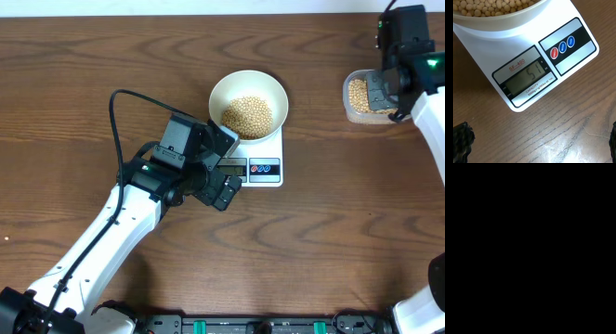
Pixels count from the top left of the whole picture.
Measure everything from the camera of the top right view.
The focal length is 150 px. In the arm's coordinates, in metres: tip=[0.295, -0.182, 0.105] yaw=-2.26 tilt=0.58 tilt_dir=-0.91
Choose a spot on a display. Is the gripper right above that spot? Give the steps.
Display: at (528, 78)
Going straight down, the gripper lands at: (530, 114)
Offset right in the picture ≈ -0.004 m
Offset up in the picture ≈ 0.049 m
Picture right, in the arm's axes = (cos(yaw), sin(yaw)) = (cos(-2.26), sin(-2.26)) = (-0.636, -0.772)
Picture up, in the arm's axes = (-sin(yaw), cos(yaw)) = (0.772, -0.636)
Move = offset right * picture right + offset up * picture up = -0.004 * (-0.636, -0.772) + 0.049 * (0.772, -0.636) = (0.040, -0.028) m
Goal = tip + move = (0.295, -0.182) + (0.040, -0.028) = (0.335, -0.210) m
Distance to move = sqrt(0.040^2 + (-0.028)^2) = 0.049 m
Lined up (within 0.02 m)? 0.049 >= 0.02, so no
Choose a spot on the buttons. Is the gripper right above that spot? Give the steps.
Buttons: at (562, 46)
Going straight down, the gripper lands at: (530, 114)
Offset right in the picture ≈ 0.040 m
Offset up in the picture ≈ 0.094 m
Picture right, in the arm's axes = (cos(yaw), sin(yaw)) = (cos(-2.26), sin(-2.26)) = (-0.636, -0.772)
Picture up, in the arm's axes = (-sin(yaw), cos(yaw)) = (0.772, -0.636)
Move = offset right * picture right + offset up * picture up = 0.040 * (-0.636, -0.772) + 0.094 * (0.772, -0.636) = (0.047, -0.091) m
Goal = tip + move = (0.295, -0.182) + (0.047, -0.091) = (0.342, -0.273) m
Distance to move = sqrt(0.047^2 + (-0.091)^2) = 0.102 m
Lined up (within 0.02 m)? 0.102 >= 0.02, so no
